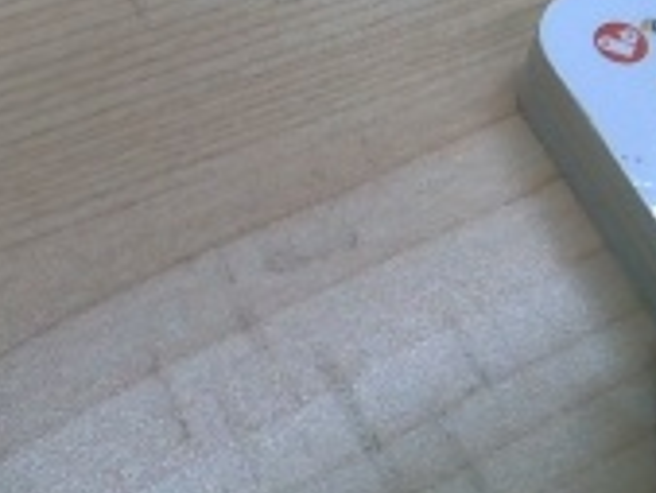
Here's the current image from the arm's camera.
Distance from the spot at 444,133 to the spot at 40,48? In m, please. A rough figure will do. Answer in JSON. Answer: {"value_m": 0.06}
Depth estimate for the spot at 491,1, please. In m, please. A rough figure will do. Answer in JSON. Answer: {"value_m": 0.13}
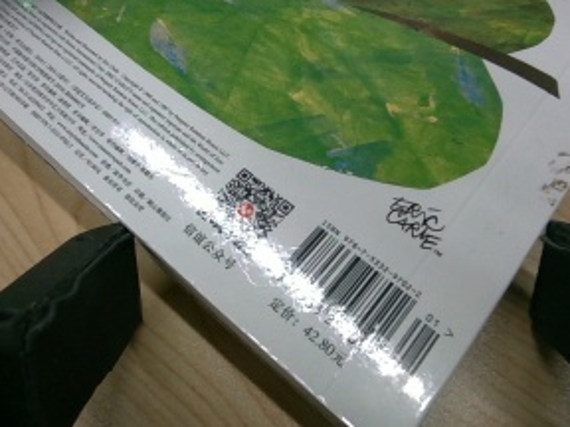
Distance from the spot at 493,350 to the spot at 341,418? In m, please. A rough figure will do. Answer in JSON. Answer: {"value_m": 0.05}
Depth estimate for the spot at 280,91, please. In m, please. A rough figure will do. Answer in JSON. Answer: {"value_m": 0.09}
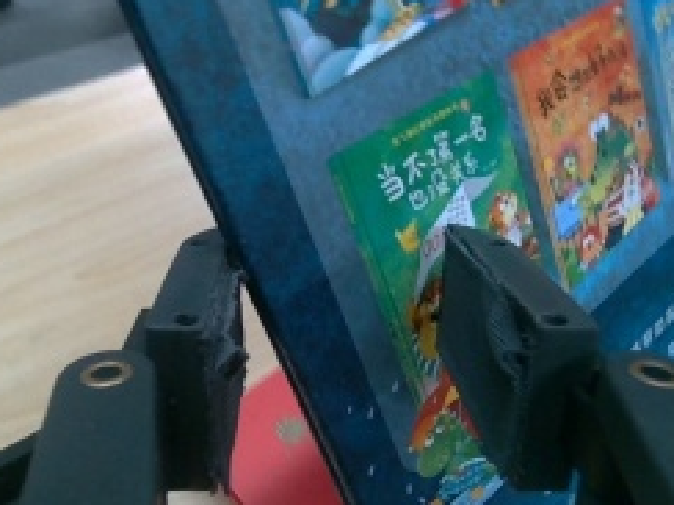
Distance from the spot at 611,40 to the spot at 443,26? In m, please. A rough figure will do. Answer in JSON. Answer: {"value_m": 0.07}
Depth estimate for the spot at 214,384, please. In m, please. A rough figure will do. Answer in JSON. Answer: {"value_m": 0.07}
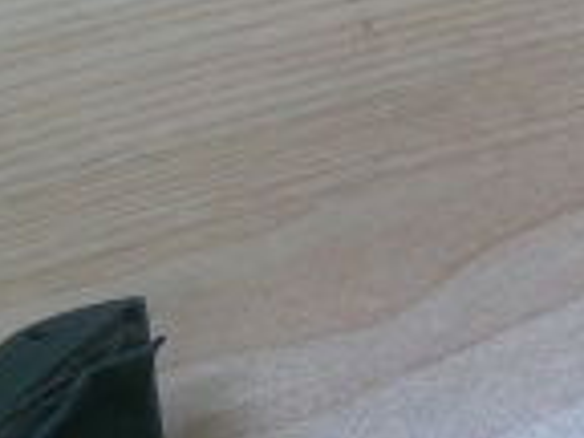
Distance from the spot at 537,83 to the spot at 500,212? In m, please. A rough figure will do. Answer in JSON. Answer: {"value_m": 0.02}
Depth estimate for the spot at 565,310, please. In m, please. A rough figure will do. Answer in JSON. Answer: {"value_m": 0.10}
